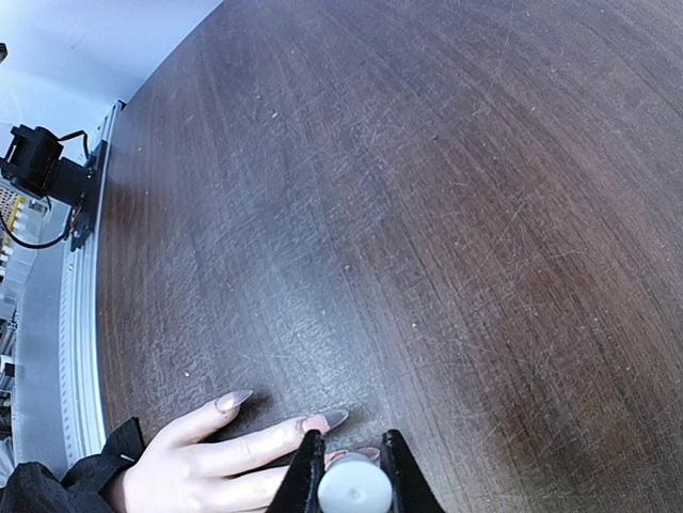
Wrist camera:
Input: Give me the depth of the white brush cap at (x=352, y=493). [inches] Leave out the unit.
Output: 2.4
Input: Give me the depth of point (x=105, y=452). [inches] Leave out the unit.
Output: 9.6
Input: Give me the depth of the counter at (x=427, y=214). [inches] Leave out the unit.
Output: 6.6
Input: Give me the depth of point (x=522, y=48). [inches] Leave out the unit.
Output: 6.5
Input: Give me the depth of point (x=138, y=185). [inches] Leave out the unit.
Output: 14.0
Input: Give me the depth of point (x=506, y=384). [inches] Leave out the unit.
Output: 5.0
